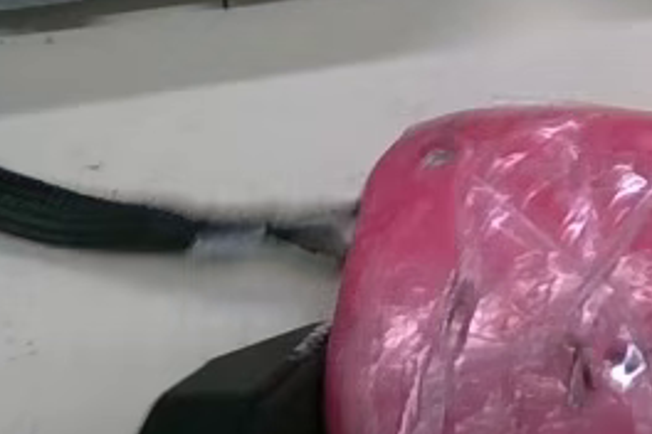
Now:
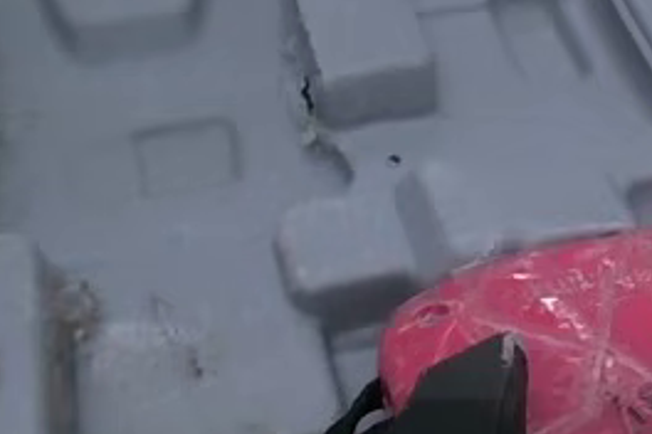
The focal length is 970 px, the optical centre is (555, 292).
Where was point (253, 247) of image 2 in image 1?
out of view
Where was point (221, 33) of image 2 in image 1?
out of view
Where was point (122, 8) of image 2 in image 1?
out of view
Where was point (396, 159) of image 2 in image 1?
out of view
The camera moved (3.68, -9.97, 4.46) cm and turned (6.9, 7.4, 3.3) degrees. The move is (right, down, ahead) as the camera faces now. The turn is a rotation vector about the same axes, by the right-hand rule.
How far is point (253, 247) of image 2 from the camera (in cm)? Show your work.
Same point in image 1: out of view, so can't triangulate
Depth by eye ≈ 13.7 cm
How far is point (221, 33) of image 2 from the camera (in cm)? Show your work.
Same point in image 1: out of view, so can't triangulate
Depth by eye ≈ 16.0 cm
